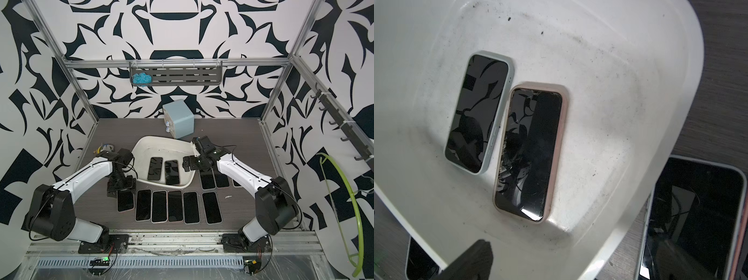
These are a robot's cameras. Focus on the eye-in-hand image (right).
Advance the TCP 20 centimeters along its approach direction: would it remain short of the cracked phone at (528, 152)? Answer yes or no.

No

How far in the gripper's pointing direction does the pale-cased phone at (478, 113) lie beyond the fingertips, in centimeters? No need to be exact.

The gripper's remaining advance to be level with the pale-cased phone at (478, 113) is 17 centimeters.

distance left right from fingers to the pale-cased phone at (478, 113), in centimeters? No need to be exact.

Lining my fingers up with the pale-cased phone at (478, 113) takes a sideways move of 14 centimeters left.

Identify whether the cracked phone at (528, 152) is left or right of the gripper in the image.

The cracked phone at (528, 152) is positioned to the gripper's left.

